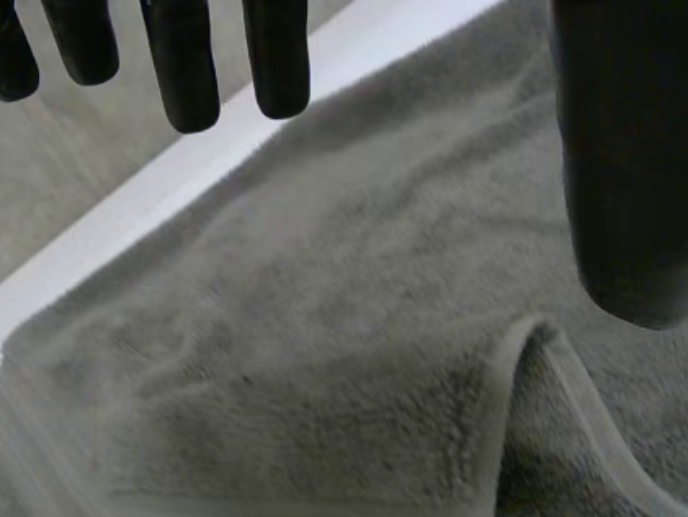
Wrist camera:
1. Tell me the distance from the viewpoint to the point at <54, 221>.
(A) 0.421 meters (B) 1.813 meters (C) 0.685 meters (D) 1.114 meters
C
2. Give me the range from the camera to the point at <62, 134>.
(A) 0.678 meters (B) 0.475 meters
A
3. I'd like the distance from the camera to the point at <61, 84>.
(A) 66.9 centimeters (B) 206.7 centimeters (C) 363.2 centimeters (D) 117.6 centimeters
A
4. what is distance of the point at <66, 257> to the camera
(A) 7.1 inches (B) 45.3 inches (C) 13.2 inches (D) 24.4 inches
D
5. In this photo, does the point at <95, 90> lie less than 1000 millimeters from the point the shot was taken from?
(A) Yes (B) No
A
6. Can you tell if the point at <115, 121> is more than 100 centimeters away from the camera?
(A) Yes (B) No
B
